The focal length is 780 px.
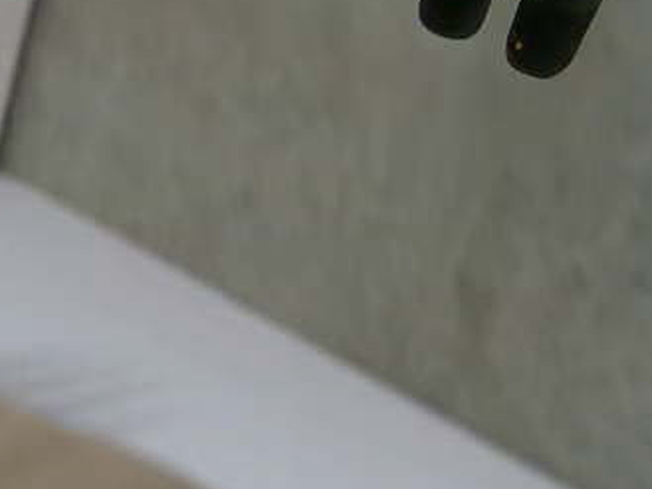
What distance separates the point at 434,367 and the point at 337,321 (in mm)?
96

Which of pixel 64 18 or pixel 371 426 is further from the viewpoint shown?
pixel 64 18

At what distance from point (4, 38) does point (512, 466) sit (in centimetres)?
69.7

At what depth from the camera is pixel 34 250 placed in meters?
0.703

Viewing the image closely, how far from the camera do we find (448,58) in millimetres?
664

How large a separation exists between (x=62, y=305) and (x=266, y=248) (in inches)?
8.49

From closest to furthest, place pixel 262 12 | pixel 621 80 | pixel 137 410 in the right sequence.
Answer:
pixel 137 410
pixel 621 80
pixel 262 12

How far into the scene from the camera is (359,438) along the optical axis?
57.6 cm

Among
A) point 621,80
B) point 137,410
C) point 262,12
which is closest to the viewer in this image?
point 137,410

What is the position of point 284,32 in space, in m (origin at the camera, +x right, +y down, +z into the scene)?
(-0.040, -0.199, 0.736)

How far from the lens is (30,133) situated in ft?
2.960

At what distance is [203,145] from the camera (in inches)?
30.89

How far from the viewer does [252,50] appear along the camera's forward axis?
75.2 centimetres

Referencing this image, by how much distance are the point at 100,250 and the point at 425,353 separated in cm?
33.5

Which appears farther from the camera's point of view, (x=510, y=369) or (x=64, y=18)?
(x=64, y=18)

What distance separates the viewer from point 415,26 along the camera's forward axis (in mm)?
676

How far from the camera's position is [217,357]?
0.624 metres

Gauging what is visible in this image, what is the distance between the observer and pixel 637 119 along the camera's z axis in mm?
602

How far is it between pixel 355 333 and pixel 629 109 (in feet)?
0.934

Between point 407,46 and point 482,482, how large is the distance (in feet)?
1.170

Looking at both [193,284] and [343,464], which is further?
[193,284]

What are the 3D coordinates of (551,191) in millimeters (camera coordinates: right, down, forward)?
(171, -41, 630)

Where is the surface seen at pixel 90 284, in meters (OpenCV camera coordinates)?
(-0.209, 0.035, 0.673)
